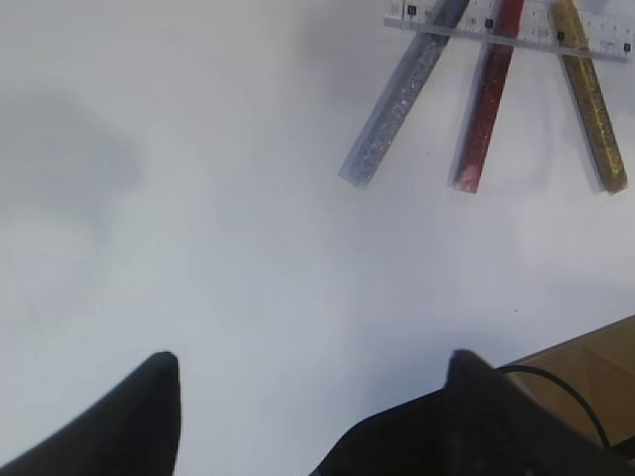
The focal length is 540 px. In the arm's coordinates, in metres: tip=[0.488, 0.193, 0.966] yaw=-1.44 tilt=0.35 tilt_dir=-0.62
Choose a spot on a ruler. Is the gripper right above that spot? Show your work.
Ruler: pixel (609, 32)
Where the gripper would land: (226, 263)
Error right in the image ≈ 0.244 m
Error up in the image ≈ 0.143 m
Image right, in the arm's axes = (cos(yaw), sin(yaw)) = (cos(-1.44), sin(-1.44)) = (0.130, -0.991)
Image up, in the arm's axes = (-sin(yaw), cos(yaw)) = (0.991, 0.130)
Move = error right * image right + error up * image up = 0.244 * (0.130, -0.991) + 0.143 * (0.991, 0.130) = (0.173, -0.223) m
Target = tip + move = (0.488, 0.193) + (0.173, -0.223) = (0.661, -0.030) m
Distance to move = sqrt(0.173^2 + (-0.223)^2) = 0.282 m
Lined up (within 0.02 m)? 0.282 >= 0.02, so no
